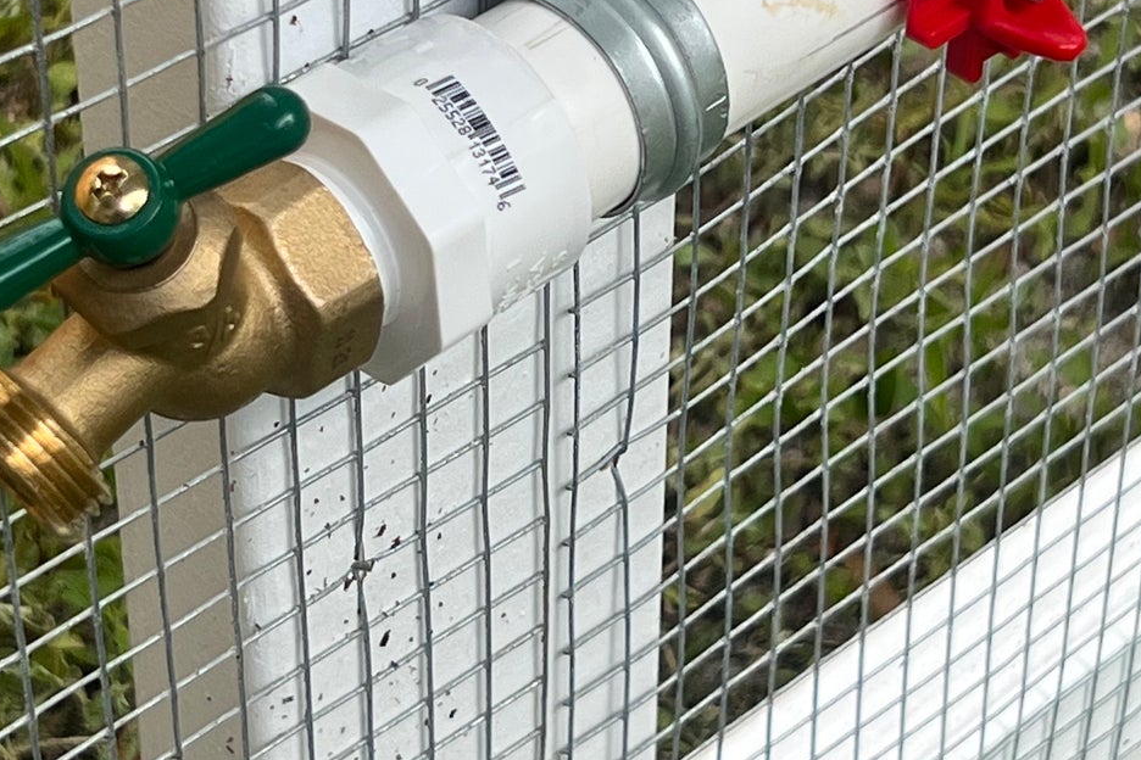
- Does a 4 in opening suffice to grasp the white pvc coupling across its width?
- yes
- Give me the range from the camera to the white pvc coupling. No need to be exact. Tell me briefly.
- 23 in from the camera.
